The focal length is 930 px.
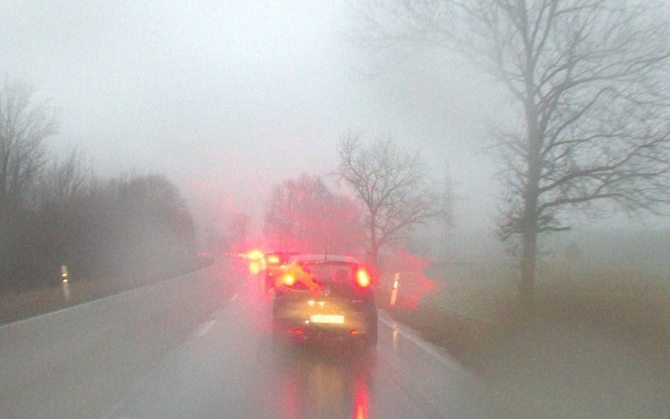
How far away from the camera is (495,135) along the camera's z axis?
27.7 metres

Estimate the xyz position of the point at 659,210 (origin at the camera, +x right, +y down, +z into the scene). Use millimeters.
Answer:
(8885, 50, 25818)

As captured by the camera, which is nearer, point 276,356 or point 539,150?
point 276,356

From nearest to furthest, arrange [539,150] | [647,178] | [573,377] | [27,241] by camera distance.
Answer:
1. [573,377]
2. [647,178]
3. [539,150]
4. [27,241]

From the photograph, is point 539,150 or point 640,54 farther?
point 539,150

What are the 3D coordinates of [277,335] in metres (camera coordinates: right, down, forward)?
(-0.84, 1.78, 13.68)

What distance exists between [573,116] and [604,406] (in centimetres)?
1751

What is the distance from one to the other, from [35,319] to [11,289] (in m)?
14.5

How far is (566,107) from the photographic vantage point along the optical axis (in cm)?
2591

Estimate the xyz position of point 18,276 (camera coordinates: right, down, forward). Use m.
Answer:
(-12.08, 2.45, 35.23)

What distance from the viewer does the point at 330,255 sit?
13898mm

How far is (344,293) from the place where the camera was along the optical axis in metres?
13.7

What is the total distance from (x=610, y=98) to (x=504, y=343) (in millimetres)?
10705

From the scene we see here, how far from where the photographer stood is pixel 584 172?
27.2 m

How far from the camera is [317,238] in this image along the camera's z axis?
1390cm

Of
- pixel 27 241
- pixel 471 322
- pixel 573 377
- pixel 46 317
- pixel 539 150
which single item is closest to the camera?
pixel 573 377

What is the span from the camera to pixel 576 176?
89.8 feet

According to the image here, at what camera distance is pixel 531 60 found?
26857 millimetres

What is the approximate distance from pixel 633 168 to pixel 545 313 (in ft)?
15.2

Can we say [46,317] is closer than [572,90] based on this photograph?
Yes

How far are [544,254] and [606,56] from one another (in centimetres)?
540

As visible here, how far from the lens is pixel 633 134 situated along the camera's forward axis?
25604 mm

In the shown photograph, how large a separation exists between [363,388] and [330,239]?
7.04 ft
